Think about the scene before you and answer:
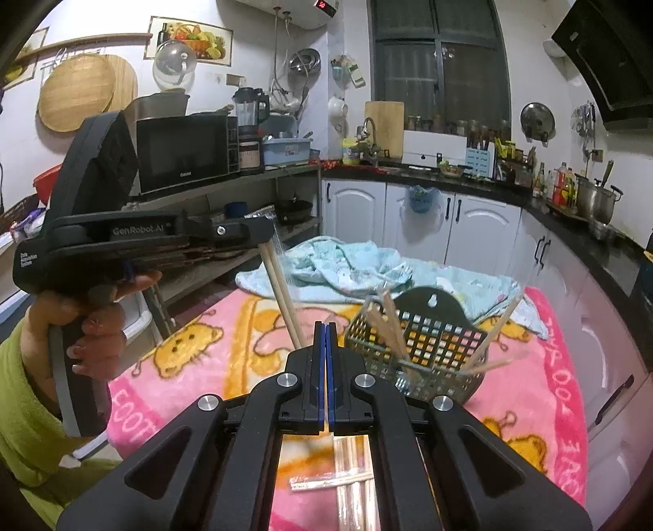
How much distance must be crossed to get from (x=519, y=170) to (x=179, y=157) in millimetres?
1958

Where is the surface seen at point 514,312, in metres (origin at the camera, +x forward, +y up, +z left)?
(0.456, -0.104, -0.445)

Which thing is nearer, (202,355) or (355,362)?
(355,362)

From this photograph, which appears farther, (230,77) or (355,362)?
(230,77)

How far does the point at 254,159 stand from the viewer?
1043 millimetres

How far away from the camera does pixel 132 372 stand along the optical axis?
1.087ft

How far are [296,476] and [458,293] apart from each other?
473 mm

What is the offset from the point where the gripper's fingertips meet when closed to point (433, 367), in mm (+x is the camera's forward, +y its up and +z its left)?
(120, -76, -123)

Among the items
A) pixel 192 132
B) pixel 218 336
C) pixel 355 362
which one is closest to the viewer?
pixel 355 362

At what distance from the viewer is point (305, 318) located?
496 millimetres

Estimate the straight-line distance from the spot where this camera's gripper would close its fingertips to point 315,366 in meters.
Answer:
0.04

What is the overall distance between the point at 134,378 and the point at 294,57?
2.02m

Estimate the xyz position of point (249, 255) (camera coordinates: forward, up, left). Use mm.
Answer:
(1147, 57, 350)

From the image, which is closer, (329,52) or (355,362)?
(355,362)

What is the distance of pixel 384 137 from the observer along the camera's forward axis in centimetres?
170.9

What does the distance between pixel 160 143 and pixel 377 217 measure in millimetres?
1230

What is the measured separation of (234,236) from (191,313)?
89.8 cm

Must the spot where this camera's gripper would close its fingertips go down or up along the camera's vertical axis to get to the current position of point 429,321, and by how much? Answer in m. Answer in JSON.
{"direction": "down", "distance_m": 0.036}

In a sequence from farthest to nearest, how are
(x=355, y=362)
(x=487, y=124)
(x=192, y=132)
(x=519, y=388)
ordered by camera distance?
(x=487, y=124)
(x=192, y=132)
(x=519, y=388)
(x=355, y=362)

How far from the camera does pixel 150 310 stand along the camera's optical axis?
803 millimetres

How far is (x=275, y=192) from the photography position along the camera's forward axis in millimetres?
1730

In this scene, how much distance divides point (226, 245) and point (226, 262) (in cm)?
97.7

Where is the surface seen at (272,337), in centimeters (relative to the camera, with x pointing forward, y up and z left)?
(44.6, -12.9, 9.5)

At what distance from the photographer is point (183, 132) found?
68.8 cm

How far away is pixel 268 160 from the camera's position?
47.06 inches

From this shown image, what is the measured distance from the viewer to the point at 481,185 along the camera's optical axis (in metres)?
1.25

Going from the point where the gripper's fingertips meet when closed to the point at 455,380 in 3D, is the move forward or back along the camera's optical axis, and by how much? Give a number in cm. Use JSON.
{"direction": "forward", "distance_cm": 10.7}
